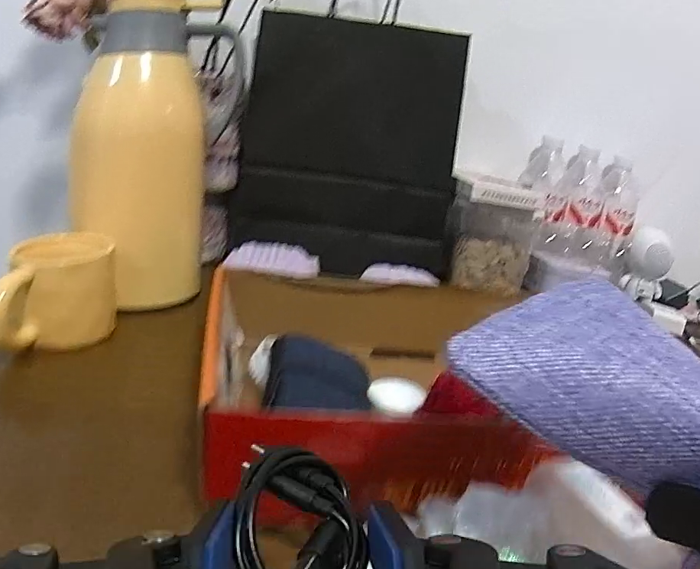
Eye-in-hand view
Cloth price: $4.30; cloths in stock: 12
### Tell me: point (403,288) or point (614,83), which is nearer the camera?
point (403,288)

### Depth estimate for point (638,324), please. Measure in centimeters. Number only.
17.9

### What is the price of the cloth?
The cloth costs $4.30.

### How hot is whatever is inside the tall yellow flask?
I can't tell the temperature of its contents from a photo.

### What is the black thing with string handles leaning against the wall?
It looks like a black paper shopping bag.

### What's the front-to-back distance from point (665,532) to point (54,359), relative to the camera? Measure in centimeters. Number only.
27.2

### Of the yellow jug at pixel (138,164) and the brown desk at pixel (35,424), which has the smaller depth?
brown desk

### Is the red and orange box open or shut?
Open at the top

